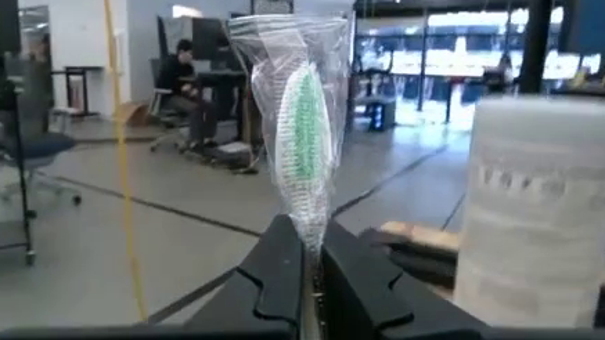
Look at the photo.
pixel (209,51) depth value - 440 cm
pixel (463,58) camera distance - 523 cm
3D distance between pixel (396,169) and pixel (463,58) - 179 cm
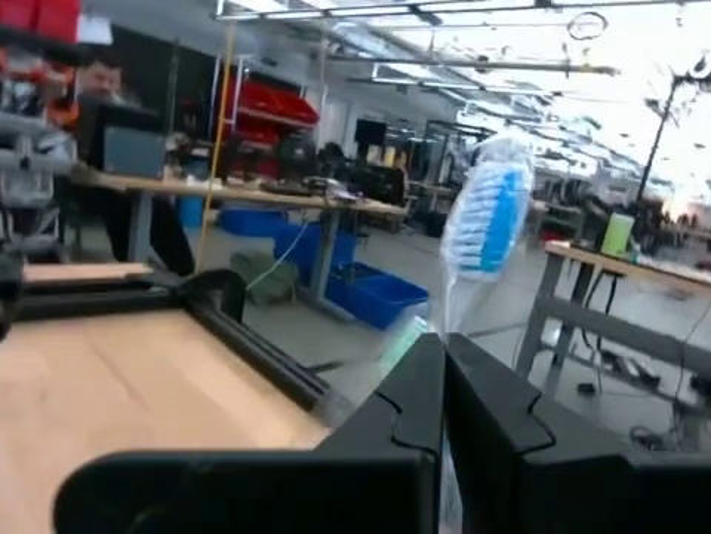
pixel (128,157) depth value - 201 cm
pixel (369,174) camera distance - 332 cm
3D distance between pixel (21,68) and pixel (633,125) - 500 cm
